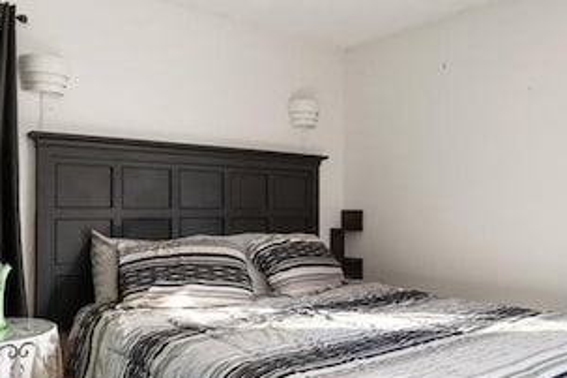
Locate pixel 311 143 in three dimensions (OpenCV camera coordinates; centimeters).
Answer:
(21, -35, 428)

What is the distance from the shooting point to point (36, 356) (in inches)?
92.6

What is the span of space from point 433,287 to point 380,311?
1221mm

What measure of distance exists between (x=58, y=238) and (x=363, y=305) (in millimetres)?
1683

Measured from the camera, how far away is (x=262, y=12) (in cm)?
369

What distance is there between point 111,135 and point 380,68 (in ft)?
6.80

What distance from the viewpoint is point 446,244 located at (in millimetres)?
3745

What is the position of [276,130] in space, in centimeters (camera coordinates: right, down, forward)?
(-6, -43, 407)

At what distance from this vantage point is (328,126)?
4409 millimetres

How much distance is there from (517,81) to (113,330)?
2.67m

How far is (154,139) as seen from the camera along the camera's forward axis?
3.42 m

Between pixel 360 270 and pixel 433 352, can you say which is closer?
pixel 433 352

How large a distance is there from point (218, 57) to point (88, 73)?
0.92 meters

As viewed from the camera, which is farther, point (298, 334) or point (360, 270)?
point (360, 270)

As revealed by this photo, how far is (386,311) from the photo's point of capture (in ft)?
8.93

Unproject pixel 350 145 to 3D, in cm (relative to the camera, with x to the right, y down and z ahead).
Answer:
(53, -34, 443)

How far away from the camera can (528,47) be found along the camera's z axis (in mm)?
3353

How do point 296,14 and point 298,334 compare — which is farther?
point 296,14

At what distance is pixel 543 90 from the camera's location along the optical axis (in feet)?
10.7

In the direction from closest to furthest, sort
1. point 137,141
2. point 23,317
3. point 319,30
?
point 23,317 < point 137,141 < point 319,30

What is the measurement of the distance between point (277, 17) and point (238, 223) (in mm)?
1417

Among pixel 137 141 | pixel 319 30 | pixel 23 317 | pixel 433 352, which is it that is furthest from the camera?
pixel 319 30

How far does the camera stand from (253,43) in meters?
3.96
